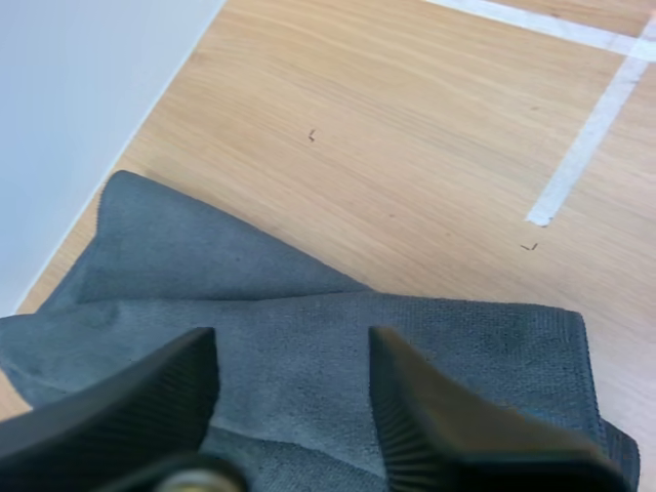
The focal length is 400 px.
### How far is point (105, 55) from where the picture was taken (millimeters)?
281 mm

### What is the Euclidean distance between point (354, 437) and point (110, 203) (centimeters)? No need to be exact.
23 cm

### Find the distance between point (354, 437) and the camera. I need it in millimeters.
198 mm

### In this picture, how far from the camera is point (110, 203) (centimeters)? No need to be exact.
28 cm

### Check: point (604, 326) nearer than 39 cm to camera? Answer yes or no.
yes

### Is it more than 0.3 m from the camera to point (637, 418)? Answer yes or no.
no

